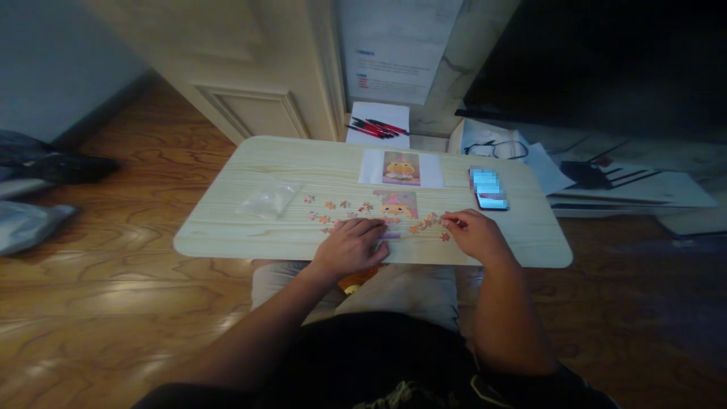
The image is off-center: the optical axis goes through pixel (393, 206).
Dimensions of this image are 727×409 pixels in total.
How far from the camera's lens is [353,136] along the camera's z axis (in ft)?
1.952

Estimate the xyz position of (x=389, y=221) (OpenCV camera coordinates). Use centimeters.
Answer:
(-0.8, 4.4, 38.6)

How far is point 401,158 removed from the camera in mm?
481

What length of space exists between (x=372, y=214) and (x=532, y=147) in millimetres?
866

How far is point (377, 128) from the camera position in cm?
61.4

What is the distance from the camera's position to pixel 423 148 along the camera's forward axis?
84.5 centimetres

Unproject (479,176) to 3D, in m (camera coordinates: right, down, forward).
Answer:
(0.231, -0.103, 0.483)

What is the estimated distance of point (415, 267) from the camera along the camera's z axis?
520 millimetres

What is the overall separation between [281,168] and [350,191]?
0.178 m

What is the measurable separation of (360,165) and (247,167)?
0.251 meters

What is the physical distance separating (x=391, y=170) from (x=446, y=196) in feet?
0.531

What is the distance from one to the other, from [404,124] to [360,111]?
6.69 inches

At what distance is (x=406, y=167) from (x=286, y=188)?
288 millimetres

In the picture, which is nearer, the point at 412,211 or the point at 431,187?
the point at 412,211

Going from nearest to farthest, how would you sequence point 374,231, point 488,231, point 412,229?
point 488,231
point 374,231
point 412,229

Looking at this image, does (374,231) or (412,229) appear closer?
(374,231)

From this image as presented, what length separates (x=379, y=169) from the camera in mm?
452

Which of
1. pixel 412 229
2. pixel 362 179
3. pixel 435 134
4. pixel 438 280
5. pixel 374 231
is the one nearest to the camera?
pixel 374 231

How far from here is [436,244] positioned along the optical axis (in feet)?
1.221

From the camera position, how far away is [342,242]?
0.970 ft

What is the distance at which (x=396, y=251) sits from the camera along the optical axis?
1.177 ft

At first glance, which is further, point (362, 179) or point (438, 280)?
point (438, 280)

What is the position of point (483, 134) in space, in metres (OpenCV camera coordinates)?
(0.402, -0.426, 0.802)
